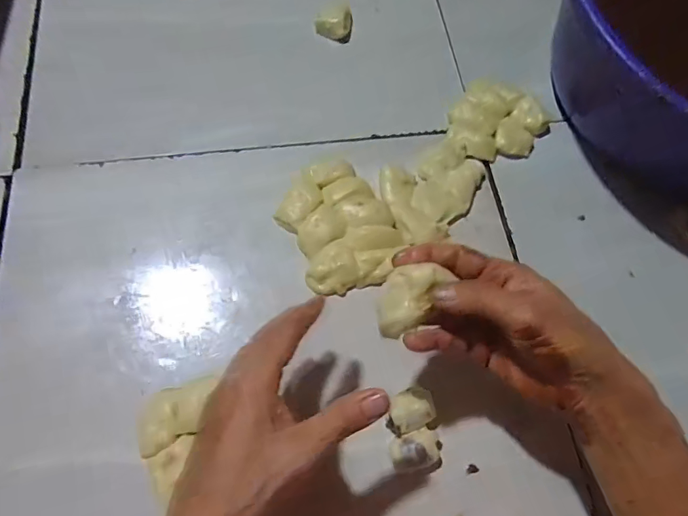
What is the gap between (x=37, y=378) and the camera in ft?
1.322

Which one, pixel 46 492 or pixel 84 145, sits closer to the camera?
pixel 46 492

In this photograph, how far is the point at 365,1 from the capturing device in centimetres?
63.8

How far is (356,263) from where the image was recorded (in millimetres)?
434

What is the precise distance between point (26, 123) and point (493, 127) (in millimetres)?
511

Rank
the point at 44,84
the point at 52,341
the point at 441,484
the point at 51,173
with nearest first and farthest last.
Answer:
the point at 441,484, the point at 52,341, the point at 51,173, the point at 44,84

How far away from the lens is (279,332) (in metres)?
0.295

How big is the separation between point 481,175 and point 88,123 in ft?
1.423

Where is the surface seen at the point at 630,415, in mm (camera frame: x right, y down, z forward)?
(174, 96, 274)

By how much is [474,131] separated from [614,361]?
0.307m

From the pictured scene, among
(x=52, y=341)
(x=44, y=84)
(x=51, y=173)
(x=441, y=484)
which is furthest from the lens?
(x=44, y=84)

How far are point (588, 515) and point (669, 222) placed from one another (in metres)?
0.318

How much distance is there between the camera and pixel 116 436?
41.8cm

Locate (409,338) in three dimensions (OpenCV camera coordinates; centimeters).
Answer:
(4.3, 5.3, 30.0)

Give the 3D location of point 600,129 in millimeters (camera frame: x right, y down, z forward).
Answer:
(280, -140, 493)

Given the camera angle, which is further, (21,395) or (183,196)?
(183,196)

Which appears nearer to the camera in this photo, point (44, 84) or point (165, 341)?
point (165, 341)

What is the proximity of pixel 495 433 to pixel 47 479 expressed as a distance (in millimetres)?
384

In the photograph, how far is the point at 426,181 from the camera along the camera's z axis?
49.1 centimetres

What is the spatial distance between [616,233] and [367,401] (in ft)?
1.202

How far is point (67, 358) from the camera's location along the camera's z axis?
41.7cm

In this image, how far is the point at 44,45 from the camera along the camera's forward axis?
53.4 centimetres

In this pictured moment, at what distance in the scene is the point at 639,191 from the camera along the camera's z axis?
19.64 inches
